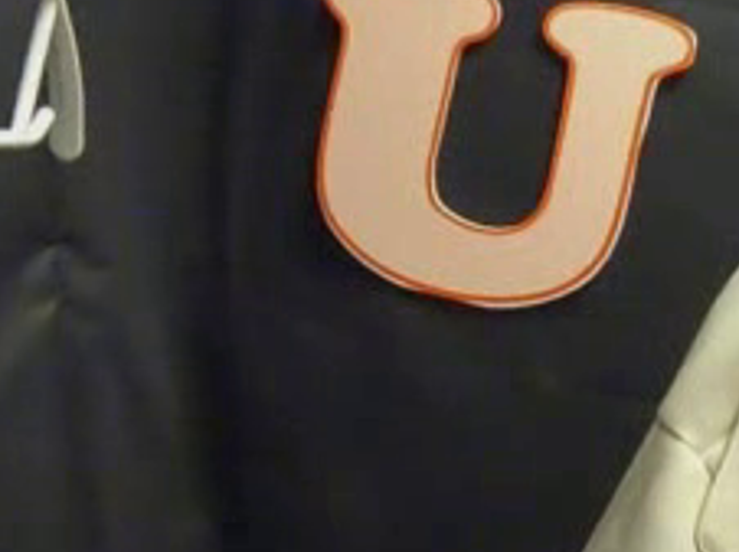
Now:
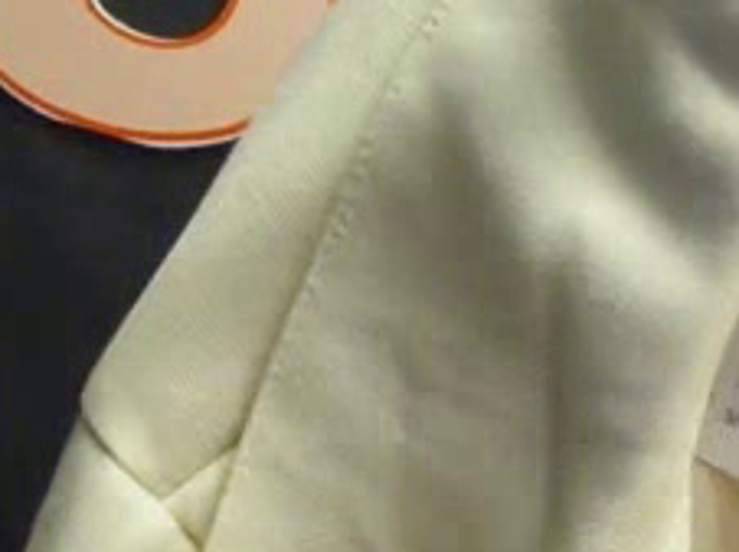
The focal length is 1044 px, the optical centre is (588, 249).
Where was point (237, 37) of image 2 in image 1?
[548, 227]
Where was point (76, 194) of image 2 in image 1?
[420, 343]
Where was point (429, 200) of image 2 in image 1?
out of view
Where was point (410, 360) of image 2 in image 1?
out of view
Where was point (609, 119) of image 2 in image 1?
out of view
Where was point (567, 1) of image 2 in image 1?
out of view
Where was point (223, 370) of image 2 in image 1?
[716, 414]
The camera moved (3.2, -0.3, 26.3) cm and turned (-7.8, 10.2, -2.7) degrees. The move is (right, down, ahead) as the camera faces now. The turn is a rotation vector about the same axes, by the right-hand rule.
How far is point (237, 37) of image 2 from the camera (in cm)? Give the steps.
Match in image 1: (548, 227)
Lens distortion: too large to triangulate
Depth ≈ 64.5 cm
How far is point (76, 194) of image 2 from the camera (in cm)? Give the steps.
Match in image 1: (420, 343)
Lens distortion: too large to triangulate
Depth ≈ 67.3 cm
